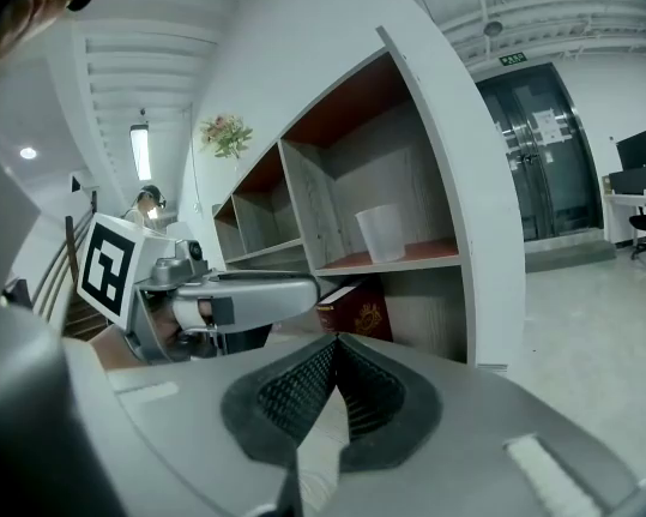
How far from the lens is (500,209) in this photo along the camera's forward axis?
0.668 ft

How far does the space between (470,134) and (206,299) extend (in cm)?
40.2

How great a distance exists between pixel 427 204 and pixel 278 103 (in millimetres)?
570

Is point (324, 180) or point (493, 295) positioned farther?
point (324, 180)

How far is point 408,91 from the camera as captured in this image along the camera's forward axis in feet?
0.720

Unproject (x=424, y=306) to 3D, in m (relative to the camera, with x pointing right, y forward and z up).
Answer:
(0.214, 0.343, -0.104)

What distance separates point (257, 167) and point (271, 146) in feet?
0.304

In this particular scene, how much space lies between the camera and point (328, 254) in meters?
0.378

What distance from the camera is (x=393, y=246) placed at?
0.240 meters

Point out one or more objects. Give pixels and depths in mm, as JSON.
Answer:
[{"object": "dark red box", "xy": [357, 310], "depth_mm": 348}]

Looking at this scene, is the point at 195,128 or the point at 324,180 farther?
the point at 195,128

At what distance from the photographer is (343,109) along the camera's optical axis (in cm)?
26.5

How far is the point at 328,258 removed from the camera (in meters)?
0.377

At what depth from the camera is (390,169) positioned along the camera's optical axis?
1.045ft

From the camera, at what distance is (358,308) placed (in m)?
0.350

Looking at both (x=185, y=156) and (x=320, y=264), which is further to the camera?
(x=185, y=156)

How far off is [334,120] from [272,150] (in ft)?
0.491

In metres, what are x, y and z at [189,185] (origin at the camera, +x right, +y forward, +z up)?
(-1.548, 1.769, 0.818)
